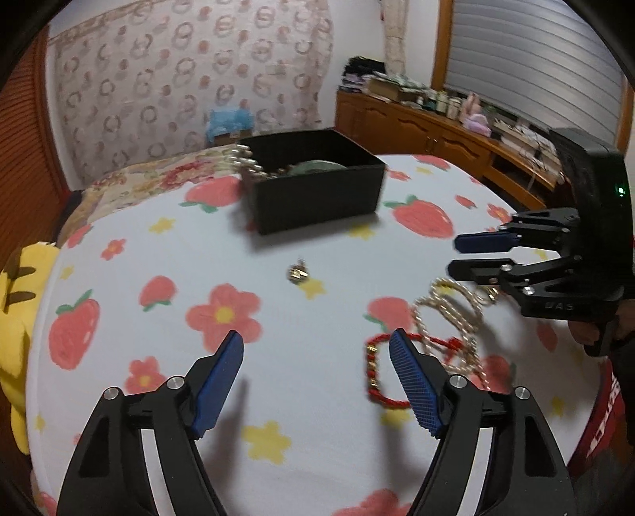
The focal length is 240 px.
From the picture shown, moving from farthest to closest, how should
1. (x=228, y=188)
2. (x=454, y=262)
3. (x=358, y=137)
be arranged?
1. (x=358, y=137)
2. (x=228, y=188)
3. (x=454, y=262)

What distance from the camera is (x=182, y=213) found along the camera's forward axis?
0.240 m

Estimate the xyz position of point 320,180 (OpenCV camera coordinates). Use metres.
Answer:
(0.002, -0.076, 0.196)

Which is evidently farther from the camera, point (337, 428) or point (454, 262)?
point (454, 262)

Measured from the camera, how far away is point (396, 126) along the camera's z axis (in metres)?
1.426

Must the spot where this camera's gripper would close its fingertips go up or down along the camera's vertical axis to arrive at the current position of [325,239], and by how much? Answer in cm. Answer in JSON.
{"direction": "up", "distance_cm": 6.2}

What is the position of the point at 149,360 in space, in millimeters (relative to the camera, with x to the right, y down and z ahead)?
(-115, 61, 130)

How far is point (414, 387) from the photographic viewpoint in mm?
84

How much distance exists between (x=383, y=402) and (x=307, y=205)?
0.168m

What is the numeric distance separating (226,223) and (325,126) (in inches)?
87.87

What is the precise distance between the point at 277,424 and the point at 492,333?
175 millimetres

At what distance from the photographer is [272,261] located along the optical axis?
197 mm

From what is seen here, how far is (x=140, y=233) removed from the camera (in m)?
0.216

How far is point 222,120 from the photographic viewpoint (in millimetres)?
1557

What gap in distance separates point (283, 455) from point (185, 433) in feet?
0.252

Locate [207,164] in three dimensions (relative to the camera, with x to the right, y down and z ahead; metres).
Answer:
(-0.519, -0.501, 0.992)

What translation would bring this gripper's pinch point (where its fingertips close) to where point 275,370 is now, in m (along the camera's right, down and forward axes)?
(-0.025, 0.026, 0.007)

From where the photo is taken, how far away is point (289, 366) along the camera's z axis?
0.460 feet

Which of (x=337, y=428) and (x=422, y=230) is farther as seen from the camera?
(x=422, y=230)

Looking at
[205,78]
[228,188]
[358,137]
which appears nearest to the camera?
[228,188]

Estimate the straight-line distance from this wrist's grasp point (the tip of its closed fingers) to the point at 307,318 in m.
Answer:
0.034

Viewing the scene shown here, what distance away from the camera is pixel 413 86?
4.068 feet

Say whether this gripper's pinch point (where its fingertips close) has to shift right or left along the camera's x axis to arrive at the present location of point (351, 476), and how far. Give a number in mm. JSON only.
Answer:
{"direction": "right", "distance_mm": 19}

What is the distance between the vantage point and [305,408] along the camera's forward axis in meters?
0.123

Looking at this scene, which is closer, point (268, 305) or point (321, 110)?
point (268, 305)

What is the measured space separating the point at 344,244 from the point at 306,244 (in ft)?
0.110

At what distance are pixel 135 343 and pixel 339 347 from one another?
148mm
